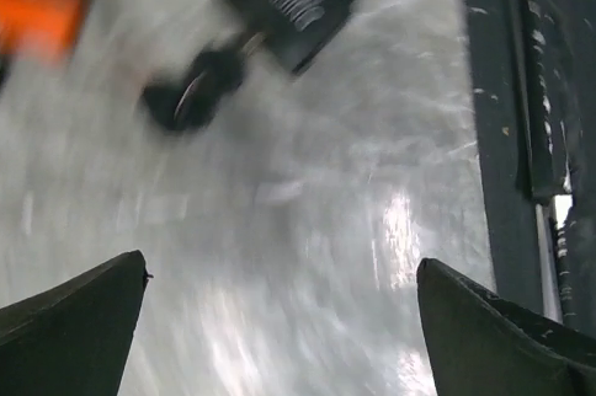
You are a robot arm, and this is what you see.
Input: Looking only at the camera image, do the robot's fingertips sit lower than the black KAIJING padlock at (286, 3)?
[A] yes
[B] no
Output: A
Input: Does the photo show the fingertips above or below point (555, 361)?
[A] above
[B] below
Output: A
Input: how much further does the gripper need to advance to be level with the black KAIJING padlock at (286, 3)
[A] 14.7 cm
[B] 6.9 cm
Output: A
